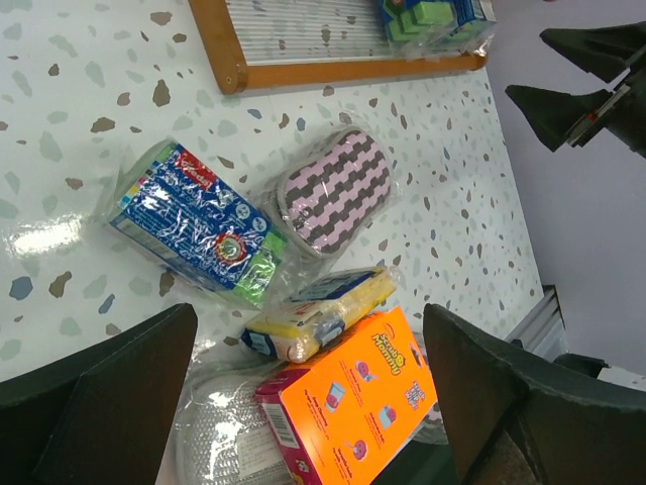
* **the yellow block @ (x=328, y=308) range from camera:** 328 mm
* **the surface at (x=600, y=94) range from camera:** 422 mm
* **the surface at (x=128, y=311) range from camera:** 305 mm
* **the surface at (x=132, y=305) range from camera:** 307 mm
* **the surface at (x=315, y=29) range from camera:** 460 mm
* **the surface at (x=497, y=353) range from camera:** 94 mm
